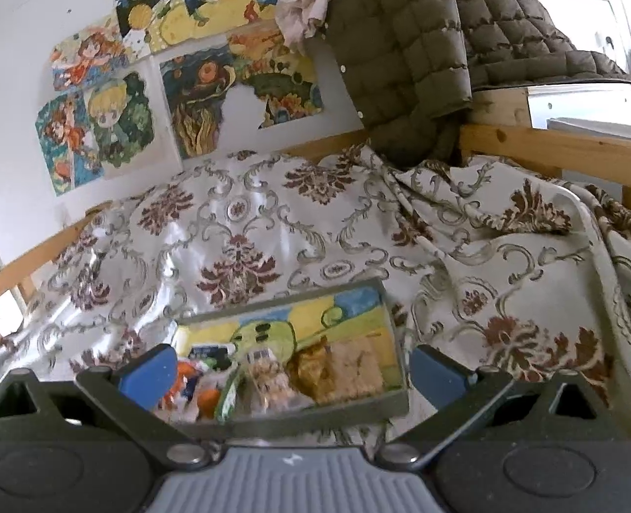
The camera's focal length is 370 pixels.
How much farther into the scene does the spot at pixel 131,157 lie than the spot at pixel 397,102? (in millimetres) 334
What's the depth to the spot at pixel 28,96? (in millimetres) 1022
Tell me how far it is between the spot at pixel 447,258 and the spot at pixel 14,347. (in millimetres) 742
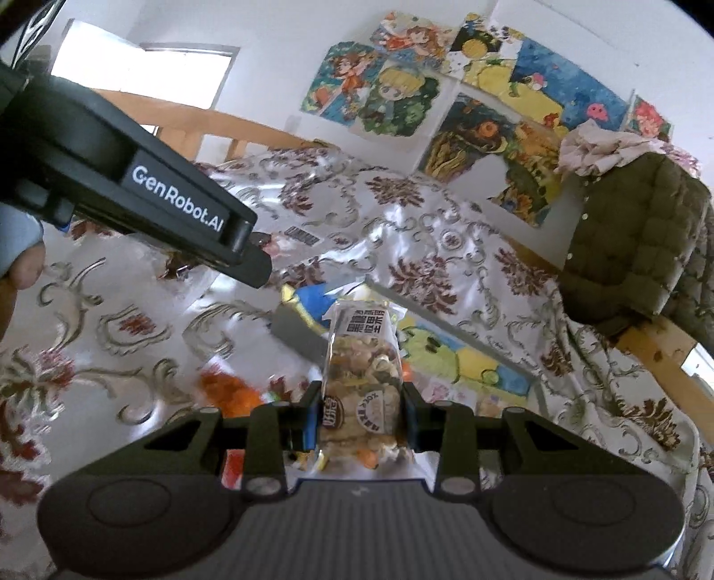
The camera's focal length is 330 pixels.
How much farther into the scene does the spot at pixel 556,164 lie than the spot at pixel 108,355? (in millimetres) 830
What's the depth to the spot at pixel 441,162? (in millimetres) 1148
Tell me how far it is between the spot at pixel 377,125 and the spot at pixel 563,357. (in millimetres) 1056
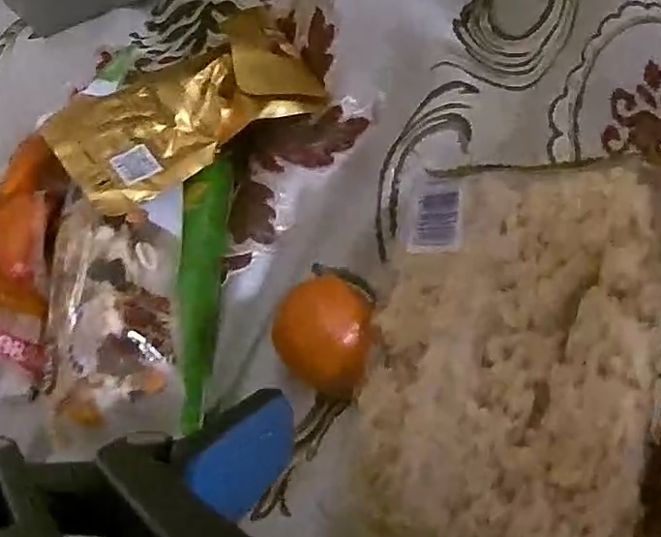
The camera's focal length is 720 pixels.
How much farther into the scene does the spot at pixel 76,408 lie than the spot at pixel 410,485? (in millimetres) 32
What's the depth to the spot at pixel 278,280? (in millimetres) 233
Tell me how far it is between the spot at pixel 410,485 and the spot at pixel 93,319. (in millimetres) 104
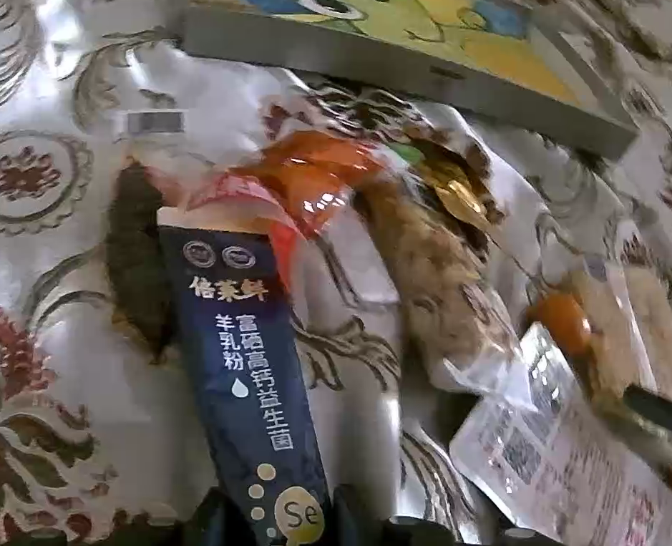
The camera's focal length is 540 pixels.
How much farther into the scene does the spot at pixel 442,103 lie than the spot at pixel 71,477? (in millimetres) 227
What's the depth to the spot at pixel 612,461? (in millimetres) 233
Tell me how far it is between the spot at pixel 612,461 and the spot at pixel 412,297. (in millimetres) 136
